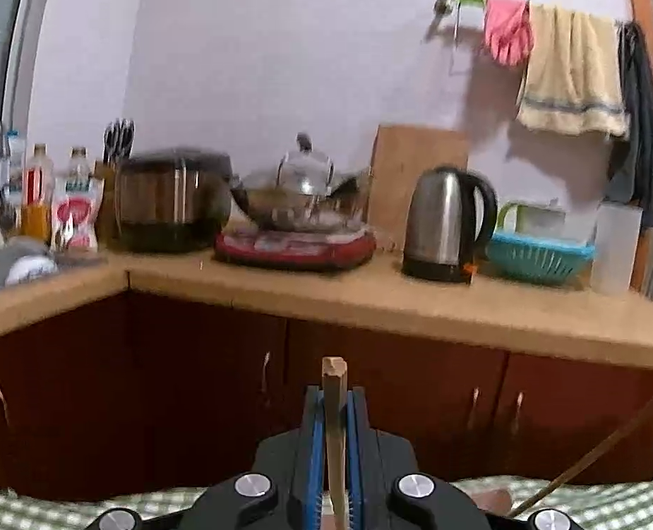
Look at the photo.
Identify whichever of the point at (37, 250) and the point at (394, 190) lies farther from the camera. Format: JSON
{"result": "point at (394, 190)"}

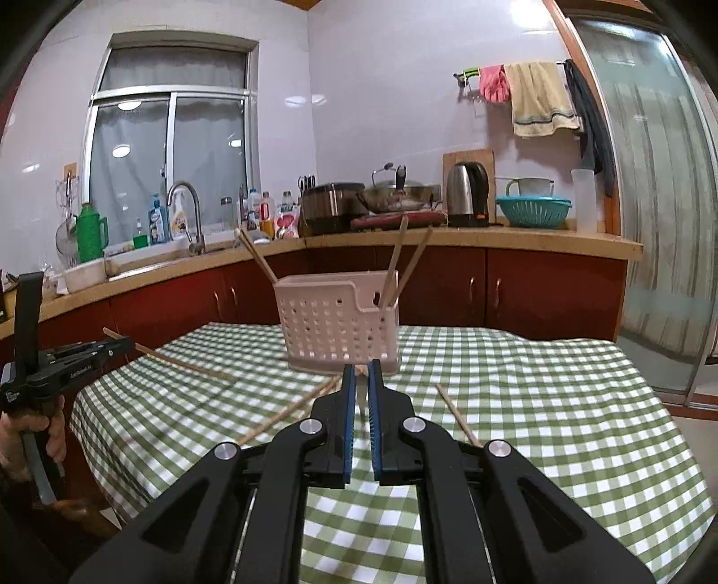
Identify whichever of the point at (404, 329) and the point at (478, 146) lies farther from the camera. Format: JSON
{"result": "point at (478, 146)"}

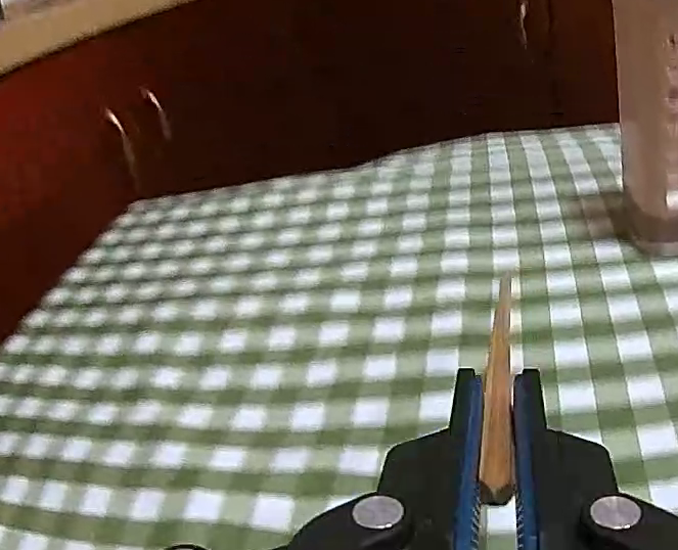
Identify whichever of the point at (534, 362) and the point at (422, 48) lies farther from the camera. Format: JSON
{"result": "point at (422, 48)"}

